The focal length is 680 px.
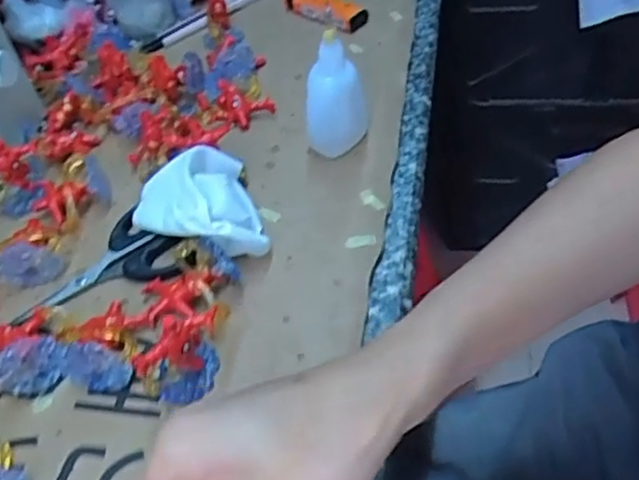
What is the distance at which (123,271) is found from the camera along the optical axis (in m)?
0.41

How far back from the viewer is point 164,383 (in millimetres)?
352

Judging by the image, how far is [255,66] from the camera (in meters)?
0.53

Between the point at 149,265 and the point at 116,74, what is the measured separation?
197 mm

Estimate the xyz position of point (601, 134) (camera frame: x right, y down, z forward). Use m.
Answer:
(0.466, -0.174, 1.120)

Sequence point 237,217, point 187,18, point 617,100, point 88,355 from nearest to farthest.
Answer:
point 88,355, point 237,217, point 187,18, point 617,100

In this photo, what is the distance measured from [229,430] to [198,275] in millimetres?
151

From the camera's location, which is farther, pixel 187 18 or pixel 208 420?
pixel 187 18

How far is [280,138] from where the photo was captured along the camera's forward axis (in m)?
0.49

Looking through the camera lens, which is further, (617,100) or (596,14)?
(617,100)

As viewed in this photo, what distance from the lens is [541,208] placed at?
33.3cm

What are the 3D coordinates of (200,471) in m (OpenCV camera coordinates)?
(-0.041, 0.080, 0.234)

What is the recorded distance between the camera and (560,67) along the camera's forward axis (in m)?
1.03

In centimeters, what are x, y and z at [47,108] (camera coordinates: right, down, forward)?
(-22.2, -10.7, 55.4)

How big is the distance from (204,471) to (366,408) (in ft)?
0.20

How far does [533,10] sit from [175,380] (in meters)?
0.81

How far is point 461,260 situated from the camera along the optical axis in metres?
1.26

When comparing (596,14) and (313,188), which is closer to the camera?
(313,188)

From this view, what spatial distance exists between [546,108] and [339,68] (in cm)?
75.6

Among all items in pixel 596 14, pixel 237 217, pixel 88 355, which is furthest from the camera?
pixel 596 14

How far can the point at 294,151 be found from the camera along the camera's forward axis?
47.5 cm

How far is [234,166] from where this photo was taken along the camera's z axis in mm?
435

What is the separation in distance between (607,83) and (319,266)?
2.708 ft
